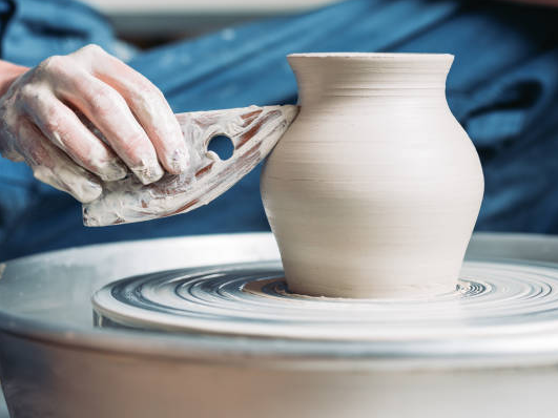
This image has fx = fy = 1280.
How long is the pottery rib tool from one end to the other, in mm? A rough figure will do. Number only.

139

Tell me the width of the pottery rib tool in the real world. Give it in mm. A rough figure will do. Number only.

52

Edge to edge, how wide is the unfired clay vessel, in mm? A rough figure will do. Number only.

126

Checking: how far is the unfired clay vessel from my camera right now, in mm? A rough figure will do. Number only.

715

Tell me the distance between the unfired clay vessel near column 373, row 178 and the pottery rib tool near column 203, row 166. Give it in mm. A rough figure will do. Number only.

101

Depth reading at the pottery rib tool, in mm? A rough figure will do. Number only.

741

